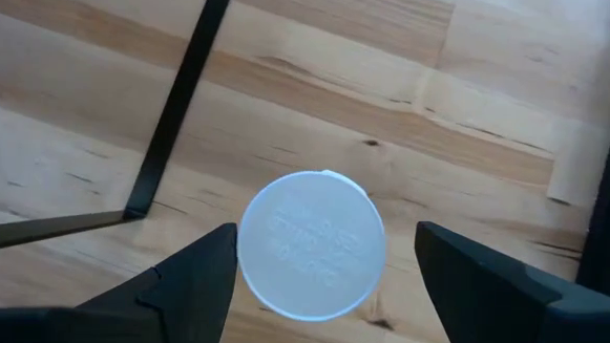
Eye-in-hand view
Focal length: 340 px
Q: Does the white cap have a width larger than 0.7 inches? Yes or no?
A: yes
Q: what depth is the white cap at
Report lengths in inches.
A: 3.8
